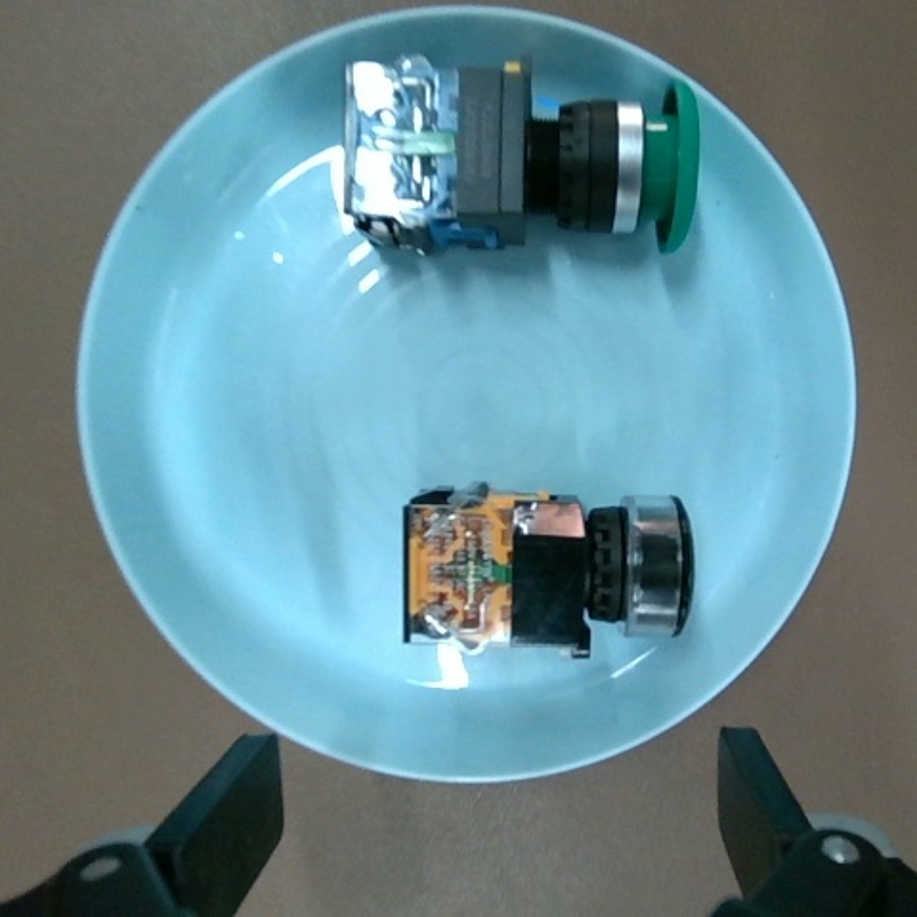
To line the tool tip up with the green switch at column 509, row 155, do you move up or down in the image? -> up
